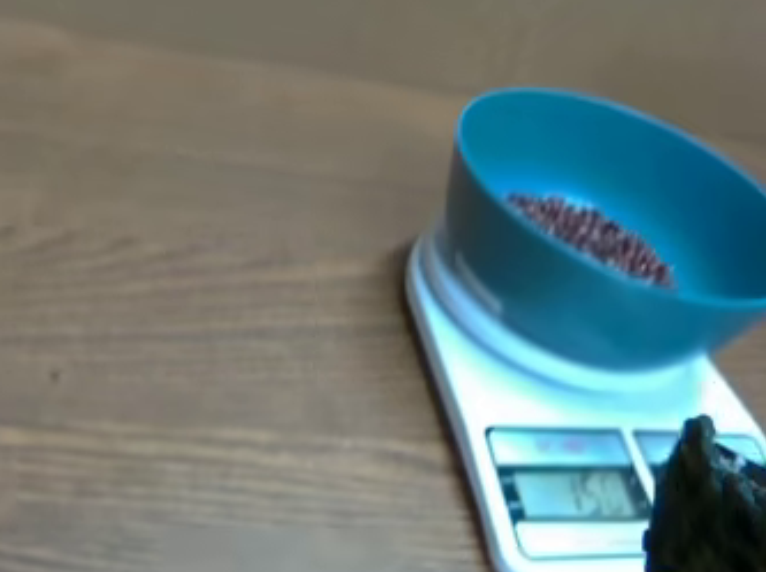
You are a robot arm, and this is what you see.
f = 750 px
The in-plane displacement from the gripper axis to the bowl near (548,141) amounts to 5.2in right and 3.1in down.
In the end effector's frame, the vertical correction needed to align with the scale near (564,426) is 6.1in down.
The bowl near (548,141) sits 14.2in from the gripper's fingertips.
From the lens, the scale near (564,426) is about 12.8in away.
